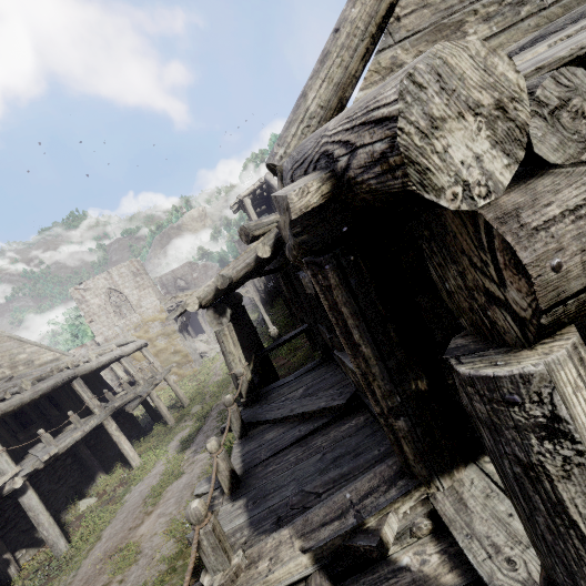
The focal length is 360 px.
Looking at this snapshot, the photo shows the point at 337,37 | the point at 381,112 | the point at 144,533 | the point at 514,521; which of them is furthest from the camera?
the point at 144,533

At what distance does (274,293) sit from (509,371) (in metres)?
53.2

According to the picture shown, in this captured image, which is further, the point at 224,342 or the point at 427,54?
the point at 224,342

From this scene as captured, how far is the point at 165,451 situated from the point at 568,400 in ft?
53.1

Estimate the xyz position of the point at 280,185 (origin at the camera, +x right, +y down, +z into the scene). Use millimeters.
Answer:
(-127, -1077, 3652)

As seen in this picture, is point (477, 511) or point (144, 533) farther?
point (144, 533)

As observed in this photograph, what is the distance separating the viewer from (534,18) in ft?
11.7

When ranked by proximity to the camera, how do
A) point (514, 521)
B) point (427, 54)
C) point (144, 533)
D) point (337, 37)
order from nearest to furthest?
1. point (427, 54)
2. point (514, 521)
3. point (337, 37)
4. point (144, 533)

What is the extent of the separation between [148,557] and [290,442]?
5.55 metres

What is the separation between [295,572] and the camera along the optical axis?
9.59 feet

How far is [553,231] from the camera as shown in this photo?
3.31 feet

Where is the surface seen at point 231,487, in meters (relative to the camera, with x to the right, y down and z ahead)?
(-0.82, 2.60, 4.64)

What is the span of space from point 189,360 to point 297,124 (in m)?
30.4

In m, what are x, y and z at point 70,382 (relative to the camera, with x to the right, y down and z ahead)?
(-9.32, 3.78, 14.92)

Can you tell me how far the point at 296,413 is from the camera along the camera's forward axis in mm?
5660

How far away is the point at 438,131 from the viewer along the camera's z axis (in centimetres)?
101

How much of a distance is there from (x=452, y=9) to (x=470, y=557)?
4.69m

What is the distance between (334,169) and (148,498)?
1229 centimetres

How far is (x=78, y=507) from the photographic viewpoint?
45.2 feet

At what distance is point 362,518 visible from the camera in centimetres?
294

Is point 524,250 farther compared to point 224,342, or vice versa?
point 224,342

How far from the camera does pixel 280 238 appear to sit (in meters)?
7.74

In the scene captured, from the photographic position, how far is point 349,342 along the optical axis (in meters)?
3.04
